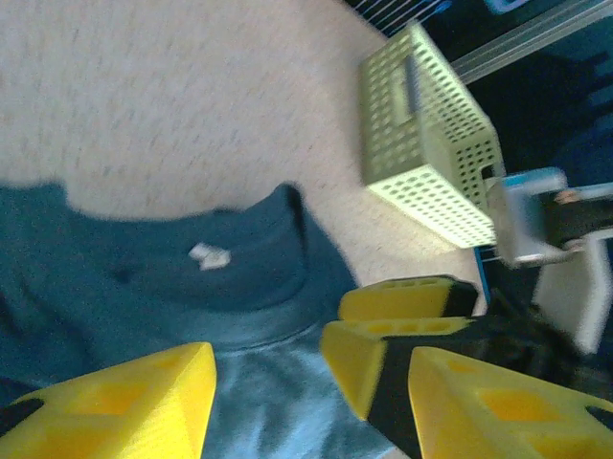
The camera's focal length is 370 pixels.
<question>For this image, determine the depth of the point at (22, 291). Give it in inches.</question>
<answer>5.9 in.</answer>
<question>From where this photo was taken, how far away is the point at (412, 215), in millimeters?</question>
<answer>480 mm.</answer>
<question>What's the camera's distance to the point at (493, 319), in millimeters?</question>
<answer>152 mm.</answer>
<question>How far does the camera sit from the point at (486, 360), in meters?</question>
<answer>0.137 m.</answer>
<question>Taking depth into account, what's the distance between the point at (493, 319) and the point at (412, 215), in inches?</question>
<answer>13.3 in.</answer>
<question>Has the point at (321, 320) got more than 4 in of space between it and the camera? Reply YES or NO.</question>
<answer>YES.</answer>
